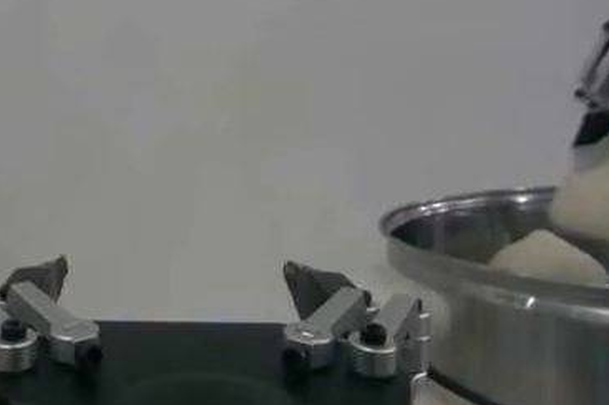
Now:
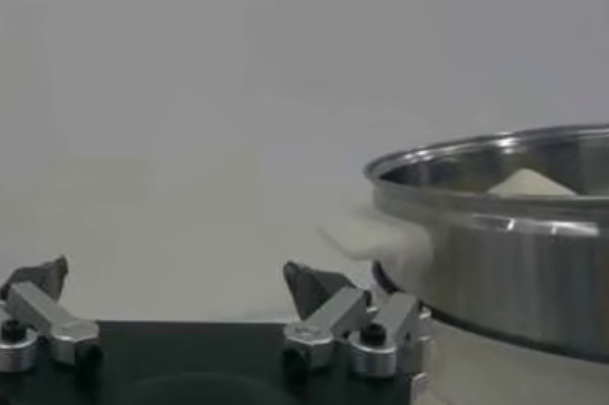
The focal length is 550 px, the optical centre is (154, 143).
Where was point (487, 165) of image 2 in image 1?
[502, 220]
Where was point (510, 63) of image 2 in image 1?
[524, 110]
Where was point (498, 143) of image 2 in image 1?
[516, 199]
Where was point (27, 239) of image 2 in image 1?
[29, 261]
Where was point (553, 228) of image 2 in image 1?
[574, 311]
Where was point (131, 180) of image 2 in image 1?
[137, 207]
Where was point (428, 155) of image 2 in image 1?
[444, 207]
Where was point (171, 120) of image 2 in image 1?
[180, 149]
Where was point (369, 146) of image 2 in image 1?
[378, 186]
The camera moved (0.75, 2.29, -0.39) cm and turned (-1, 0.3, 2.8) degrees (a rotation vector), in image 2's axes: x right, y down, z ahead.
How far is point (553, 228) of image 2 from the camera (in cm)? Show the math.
In image 1: (574, 311)
Lens distortion: small
With the camera's turn undone = (574, 311) rotated by (1, -0.3, -2.8) degrees = (575, 280)
Shift in y = 280 - 228 = 52 px
Pixels from centre = 280 - 143 = 137 px
Depth = (focal length * move down - pixels from centre * move ahead) / shift = (550 * 2.29 - 137 * (-0.39)) / 52 = (1259.5 - (-53.43)) / 52 = 1312.93 / 52 = 25.2 cm
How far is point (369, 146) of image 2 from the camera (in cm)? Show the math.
In image 1: (378, 186)
Lens distortion: small
With the camera's turn undone = (378, 186) rotated by (1, -0.3, -2.8) degrees = (376, 165)
Shift in y = 165 - 146 = 19 px
Pixels from centre = 165 - 143 = 22 px
Depth = (focal length * move down - pixels from centre * move ahead) / shift = (550 * 2.29 - 22 * (-0.39)) / 19 = (1259.5 - (-8.58)) / 19 = 1268.08 / 19 = 66.7 cm
